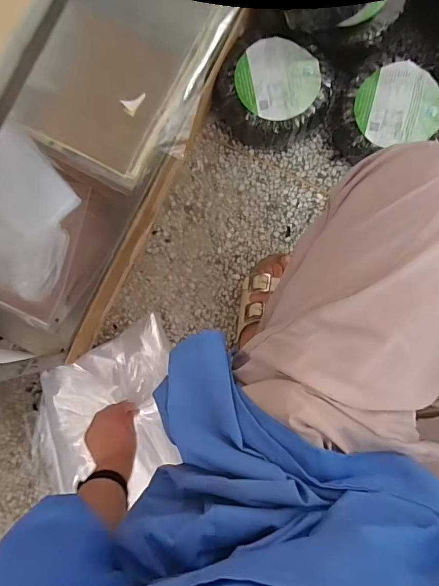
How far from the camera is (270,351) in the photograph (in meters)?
0.336

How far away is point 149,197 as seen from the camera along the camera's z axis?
674 mm

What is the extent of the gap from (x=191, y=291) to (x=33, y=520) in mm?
472

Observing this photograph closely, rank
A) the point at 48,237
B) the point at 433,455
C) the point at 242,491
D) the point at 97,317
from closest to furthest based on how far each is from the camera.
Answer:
the point at 242,491
the point at 433,455
the point at 48,237
the point at 97,317

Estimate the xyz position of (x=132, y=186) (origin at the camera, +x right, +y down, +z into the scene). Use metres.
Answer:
(-0.149, -0.182, 0.654)

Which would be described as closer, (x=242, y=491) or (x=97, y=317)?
(x=242, y=491)

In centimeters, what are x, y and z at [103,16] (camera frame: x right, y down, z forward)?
(-19.3, -46.1, 63.5)

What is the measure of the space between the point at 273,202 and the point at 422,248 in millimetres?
483

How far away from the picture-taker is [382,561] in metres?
0.213

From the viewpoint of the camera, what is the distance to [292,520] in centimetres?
27.8

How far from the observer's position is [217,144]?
765 mm

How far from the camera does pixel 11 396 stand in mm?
759

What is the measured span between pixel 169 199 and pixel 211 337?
452 millimetres

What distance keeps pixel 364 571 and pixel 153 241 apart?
0.647 meters

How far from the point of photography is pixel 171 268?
0.757 metres

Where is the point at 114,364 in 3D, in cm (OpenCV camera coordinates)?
(-19.6, 13.2, 70.8)

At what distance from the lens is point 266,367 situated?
340 mm

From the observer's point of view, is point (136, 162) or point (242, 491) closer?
point (242, 491)

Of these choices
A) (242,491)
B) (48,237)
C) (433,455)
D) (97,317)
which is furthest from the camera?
(97,317)

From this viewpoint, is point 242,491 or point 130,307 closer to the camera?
point 242,491

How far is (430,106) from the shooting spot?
2.149ft

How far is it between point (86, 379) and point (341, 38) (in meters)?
0.782

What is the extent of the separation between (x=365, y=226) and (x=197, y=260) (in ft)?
1.521
